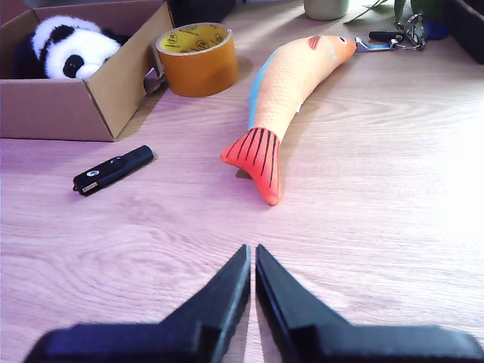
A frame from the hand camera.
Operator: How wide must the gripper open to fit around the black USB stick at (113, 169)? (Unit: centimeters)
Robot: The width across the black USB stick at (113, 169) works out to 2 cm.
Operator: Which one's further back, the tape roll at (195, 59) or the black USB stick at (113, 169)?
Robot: Between the black USB stick at (113, 169) and the tape roll at (195, 59), the one that lies farther from the camera is the tape roll.
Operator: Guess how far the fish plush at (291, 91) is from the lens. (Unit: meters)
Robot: The fish plush at (291, 91) appears at a camera distance of 0.30 m.
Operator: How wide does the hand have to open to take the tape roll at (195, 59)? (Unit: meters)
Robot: The tape roll at (195, 59) is roughly 0.08 m across.
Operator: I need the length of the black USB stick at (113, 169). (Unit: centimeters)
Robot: A ruler laid along the black USB stick at (113, 169) would read about 7 cm.
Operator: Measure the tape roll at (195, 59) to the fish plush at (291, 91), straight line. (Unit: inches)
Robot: Going straight from the tape roll at (195, 59) to the fish plush at (291, 91) covers 5 in.
